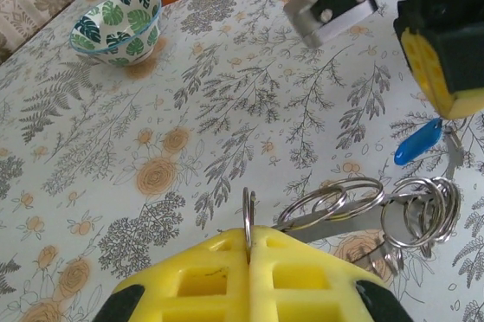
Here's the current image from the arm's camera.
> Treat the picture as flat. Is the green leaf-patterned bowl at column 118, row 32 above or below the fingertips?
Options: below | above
above
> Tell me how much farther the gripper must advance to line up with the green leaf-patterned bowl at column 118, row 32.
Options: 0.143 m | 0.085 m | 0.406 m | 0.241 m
0.406 m
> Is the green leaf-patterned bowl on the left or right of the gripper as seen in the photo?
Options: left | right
left
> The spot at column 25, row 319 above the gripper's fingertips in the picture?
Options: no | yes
no
